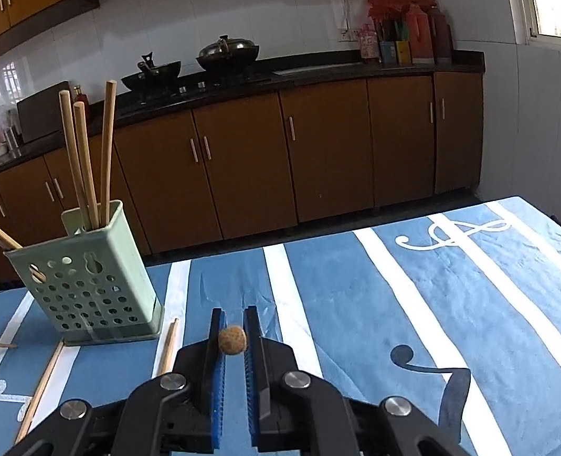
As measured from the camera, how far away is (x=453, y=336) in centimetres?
27.2

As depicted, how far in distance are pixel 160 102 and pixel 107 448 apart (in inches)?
58.48

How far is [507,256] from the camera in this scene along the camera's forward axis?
1.170ft

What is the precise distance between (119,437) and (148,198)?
1.49 meters

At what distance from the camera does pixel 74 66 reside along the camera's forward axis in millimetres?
1488

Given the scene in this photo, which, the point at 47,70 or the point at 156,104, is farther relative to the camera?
the point at 47,70

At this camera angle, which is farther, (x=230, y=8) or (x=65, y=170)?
(x=230, y=8)

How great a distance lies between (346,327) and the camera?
307 millimetres

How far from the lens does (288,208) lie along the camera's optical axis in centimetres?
156.4

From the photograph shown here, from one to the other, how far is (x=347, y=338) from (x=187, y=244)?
1.38 meters

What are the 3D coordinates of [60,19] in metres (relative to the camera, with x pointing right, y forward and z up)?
(-1.221, 1.265, 1.248)

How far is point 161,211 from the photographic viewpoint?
145.6 centimetres

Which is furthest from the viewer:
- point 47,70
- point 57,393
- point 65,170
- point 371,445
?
point 47,70

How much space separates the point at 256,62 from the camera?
170.4cm

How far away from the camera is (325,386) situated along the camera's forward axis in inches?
3.01

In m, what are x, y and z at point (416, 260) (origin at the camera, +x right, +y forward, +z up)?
(0.173, 0.384, -0.039)

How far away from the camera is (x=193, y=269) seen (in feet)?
1.37

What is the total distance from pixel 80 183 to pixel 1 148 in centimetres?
214.1

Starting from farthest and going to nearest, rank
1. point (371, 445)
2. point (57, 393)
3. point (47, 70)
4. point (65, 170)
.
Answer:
point (47, 70), point (65, 170), point (57, 393), point (371, 445)

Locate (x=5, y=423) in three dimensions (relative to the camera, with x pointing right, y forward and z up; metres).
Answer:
(-0.277, 0.196, -0.207)

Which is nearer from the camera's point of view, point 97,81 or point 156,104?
point 156,104

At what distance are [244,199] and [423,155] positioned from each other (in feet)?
3.11
